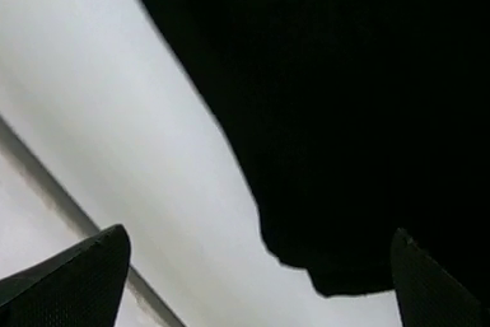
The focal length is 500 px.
Prompt: Compared with the cloth at 433,61, is the metal rail at 52,204 closer to the camera or farther from it?
Response: farther

Prompt: Which lateral direction decreases the gripper's distance from the cloth at 433,61?
Response: right

Prompt: Getting the metal rail at 52,204 to the cloth at 433,61 means moving it which way on screen, right or left?
Response: right

Prompt: Up or down in the image: which way must the cloth at 433,61 move to reach the metal rail at 52,204?
Response: down

